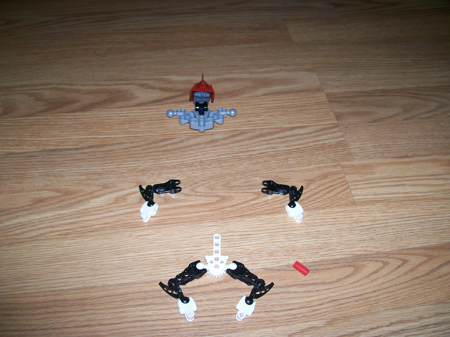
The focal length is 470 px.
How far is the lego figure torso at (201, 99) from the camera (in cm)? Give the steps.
Opposite edges: (203, 75), (166, 114)
Actual size: about 7.3 cm
Size in pixels = sqrt((203 - 166)^2 + (114 - 75)^2) = 54 px
Distance = focal length * actual size / size in pixels = 470 * 7.3 / 54 = 63.5 cm
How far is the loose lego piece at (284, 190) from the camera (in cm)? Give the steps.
Opposite edges: (262, 181), (300, 221)
Actual size: about 6.4 cm
Size in pixels = sqrt((300 - 262)^2 + (221 - 181)^2) = 55 px
Distance = focal length * actual size / size in pixels = 470 * 6.4 / 55 = 54.7 cm
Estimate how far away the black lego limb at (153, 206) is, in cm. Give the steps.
Opposite edges: (179, 180), (143, 221)
Actual size: about 6.2 cm
Size in pixels = sqrt((179 - 143)^2 + (221 - 180)^2) = 55 px
Distance = focal length * actual size / size in pixels = 470 * 6.2 / 55 = 53.0 cm
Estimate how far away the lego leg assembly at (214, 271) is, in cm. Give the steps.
Opposite edges: (187, 320), (247, 269)
Actual size: about 8.0 cm
Size in pixels = sqrt((247 - 187)^2 + (320 - 269)^2) = 79 px
Distance = focal length * actual size / size in pixels = 470 * 8.0 / 79 = 47.6 cm
